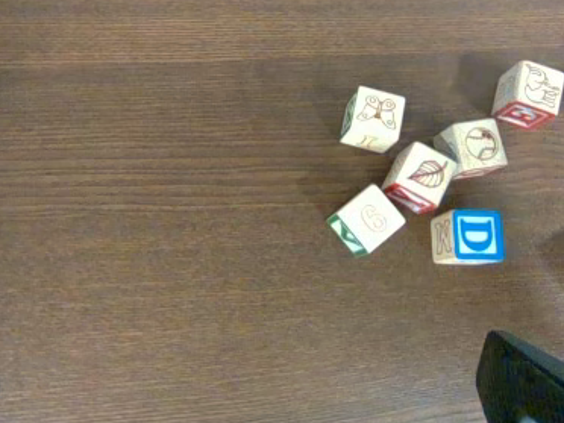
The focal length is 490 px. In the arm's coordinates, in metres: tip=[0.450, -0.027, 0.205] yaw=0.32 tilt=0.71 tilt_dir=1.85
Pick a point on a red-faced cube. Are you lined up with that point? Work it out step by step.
Red-faced cube: pixel (531, 82)
Going straight down, the gripper lands at: (226, 331)
Offset right in the picture ~ 0.195 m
Offset up in the picture ~ 0.156 m
Picture right, in the arm's axes = (cos(yaw), sin(yaw)) = (cos(0.32), sin(0.32)) = (0.949, 0.315)
Picture up, in the arm's axes = (-sin(yaw), cos(yaw)) = (-0.315, 0.949)
Move = offset right * picture right + offset up * picture up = 0.195 * (0.949, 0.315) + 0.156 * (-0.315, 0.949) = (0.136, 0.209) m
Target = tip + move = (0.450, -0.027) + (0.136, 0.209) = (0.586, 0.182) m
Distance to move = sqrt(0.136**2 + 0.209**2) = 0.249 m
Lined up (within 0.02 m)? 0.249 >= 0.02, so no
